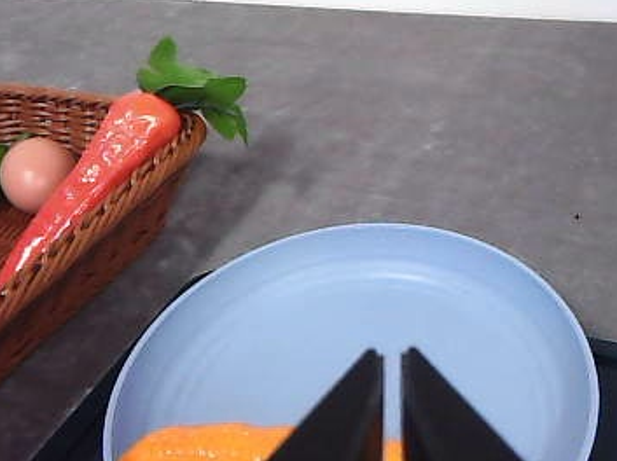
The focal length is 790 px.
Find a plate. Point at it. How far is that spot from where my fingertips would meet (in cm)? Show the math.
Where the fingertips would meet: at (394, 371), depth ≈ 12.3 cm
Plate: at (259, 337), depth ≈ 37.9 cm
Ahead = object depth − fingertip depth = 37.9 − 12.3 = 25.6 cm
Right of the fingertips ≈ -6.3 cm
Down from the fingertips ≈ 4.5 cm
Straight-line distance = √(ahead² + right² + down²) = √(25.6² + (-6.3)² + 4.5²) = 26.7 cm
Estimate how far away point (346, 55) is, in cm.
66.4
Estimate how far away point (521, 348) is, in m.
0.352
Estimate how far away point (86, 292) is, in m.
0.413
